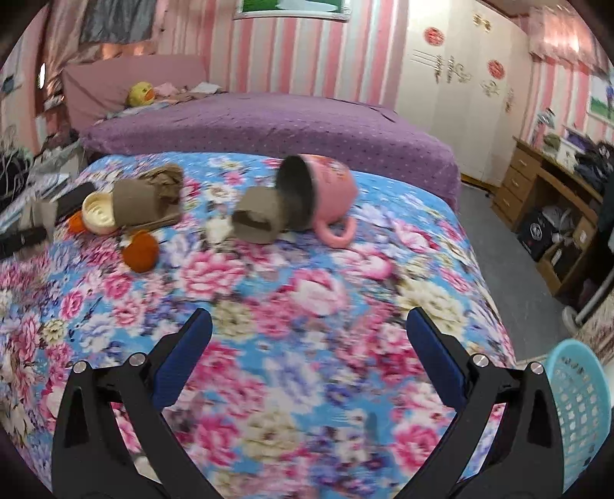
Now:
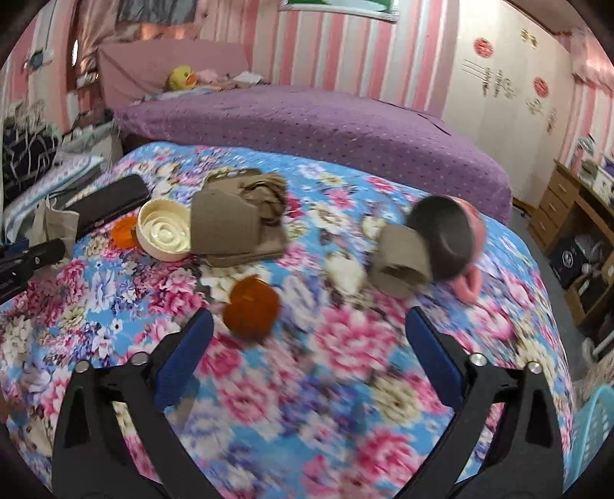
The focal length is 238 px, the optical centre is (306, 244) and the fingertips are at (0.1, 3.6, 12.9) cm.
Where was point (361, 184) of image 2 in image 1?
[256, 165]
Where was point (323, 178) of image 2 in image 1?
[225, 165]
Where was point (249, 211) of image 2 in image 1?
[148, 190]
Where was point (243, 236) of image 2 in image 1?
[145, 208]
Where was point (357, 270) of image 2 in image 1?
[228, 225]
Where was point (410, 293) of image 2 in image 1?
[271, 240]
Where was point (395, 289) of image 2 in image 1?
[251, 235]
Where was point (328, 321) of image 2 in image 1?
[193, 260]
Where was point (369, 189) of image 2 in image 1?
[261, 168]
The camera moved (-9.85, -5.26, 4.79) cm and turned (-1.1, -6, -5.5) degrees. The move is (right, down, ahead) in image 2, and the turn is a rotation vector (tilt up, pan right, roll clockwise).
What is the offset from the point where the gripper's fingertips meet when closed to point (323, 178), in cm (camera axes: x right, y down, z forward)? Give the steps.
In image 1: (225, 165)
Lens distortion: too large to triangulate
Depth by eye ≈ 29.6 cm
Right of the camera ≈ 2.2 cm
Down from the camera ≈ -8.5 cm
From the fingertips = (right, down, depth) − fingertips = (2.2, -8.5, 29.6) − (0.1, 3.6, 12.9) = (2.1, -12.1, 16.7) cm
Between the fingers? no
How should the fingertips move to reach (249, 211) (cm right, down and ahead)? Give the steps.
In image 1: (148, 190)
Lens distortion: too large to triangulate
Depth by eye ≈ 17.8 cm
Right of the camera = (x − centre x) × depth / focal length = (249 − 306) × 17.8 / 238 = -4.3 cm
Down from the camera = (y − centre y) × depth / focal length = (211 − 244) × 17.8 / 238 = -2.5 cm
From the fingertips = (right, down, depth) − fingertips = (-4.3, -2.5, 17.8) − (0.1, 3.6, 12.9) = (-4.4, -6.1, 4.9) cm
Between the fingers? no
